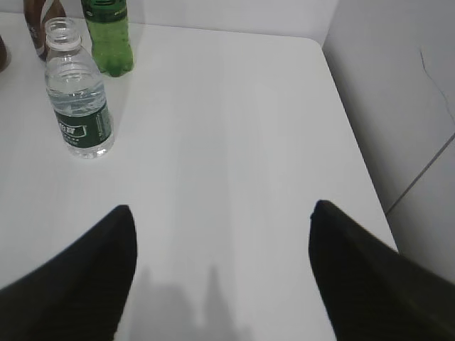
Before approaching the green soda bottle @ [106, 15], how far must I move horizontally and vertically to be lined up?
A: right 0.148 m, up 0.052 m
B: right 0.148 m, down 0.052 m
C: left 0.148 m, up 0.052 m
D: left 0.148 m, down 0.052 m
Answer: C
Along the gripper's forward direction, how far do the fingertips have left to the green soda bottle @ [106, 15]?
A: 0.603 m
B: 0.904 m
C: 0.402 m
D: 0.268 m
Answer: C
